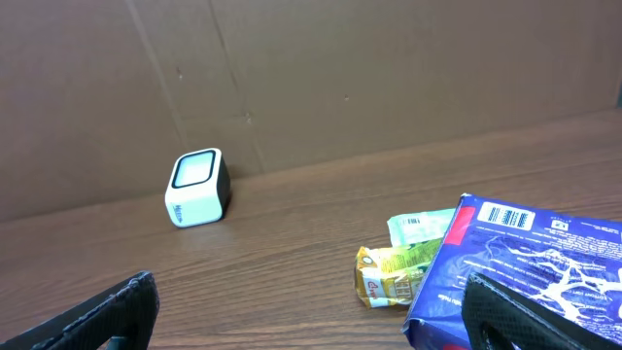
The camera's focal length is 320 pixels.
[INFO] end effector tip to the white barcode seen at (x=498, y=214) distance: 187 mm
